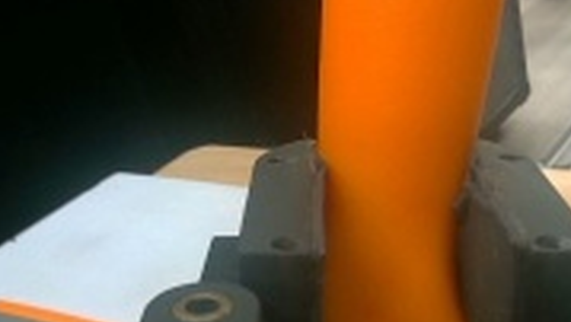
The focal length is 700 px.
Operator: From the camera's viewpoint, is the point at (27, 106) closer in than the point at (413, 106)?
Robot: nope
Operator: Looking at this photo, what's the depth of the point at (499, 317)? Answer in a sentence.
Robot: It's about 3.1 in away.
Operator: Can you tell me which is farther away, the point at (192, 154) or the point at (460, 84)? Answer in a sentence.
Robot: The point at (192, 154) is the farther one.
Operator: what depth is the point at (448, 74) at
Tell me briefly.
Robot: Roughly 3.5 in.
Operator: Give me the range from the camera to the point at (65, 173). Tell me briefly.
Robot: Looks like 54.0 in.
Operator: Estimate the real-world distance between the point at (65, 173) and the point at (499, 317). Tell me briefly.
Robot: About 53.8 in, straight-line.
